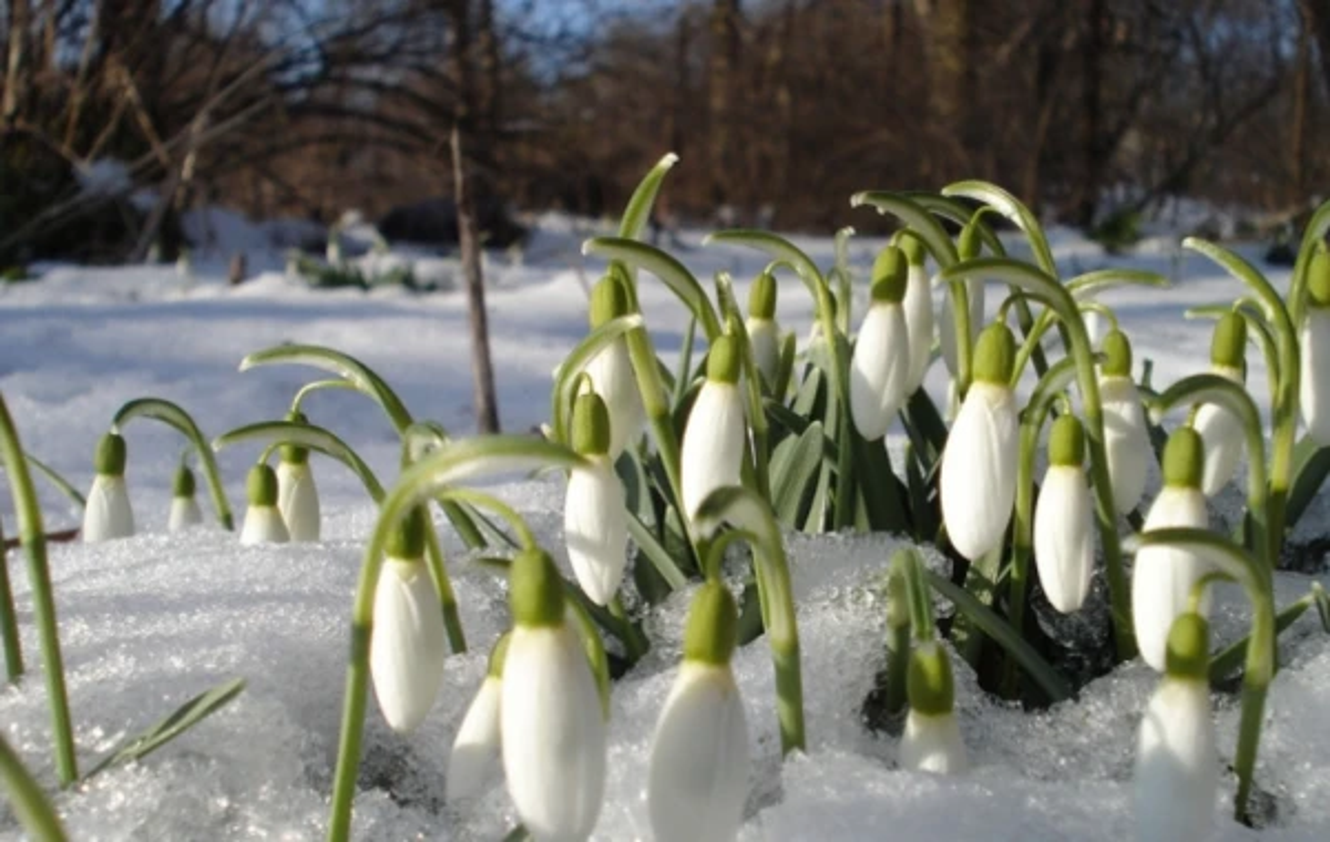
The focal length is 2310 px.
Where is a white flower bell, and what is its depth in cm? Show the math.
Location: (1171, 563)
Edges: (1151, 665), (1191, 428)
Span in the image = sqrt((1191 - 1151)**2 + (665 - 428)**2) = 240 px
Physical span ~ 2.6 cm
Distance = focal length * physical span / span in the image = 2310 * 2.6 / 240 = 25.0 cm
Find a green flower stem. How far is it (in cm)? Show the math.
Location: (1093, 417)
Edges: (1018, 262), (1133, 656)
Span in the image = sqrt((1133 - 1018)**2 + (656 - 262)**2) = 410 px
Physical span ~ 4.7 cm
Distance = focal length * physical span / span in the image = 2310 * 4.7 / 410 = 26.5 cm
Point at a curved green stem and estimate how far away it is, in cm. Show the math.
Location: (191, 435)
Edges: (140, 397), (233, 528)
Span in the image = sqrt((233 - 140)**2 + (528 - 397)**2) = 161 px
Physical span ~ 2.4 cm
Distance = focal length * physical span / span in the image = 2310 * 2.4 / 161 = 34.4 cm
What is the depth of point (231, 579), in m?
0.313
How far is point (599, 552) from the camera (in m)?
0.256
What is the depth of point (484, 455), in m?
0.210
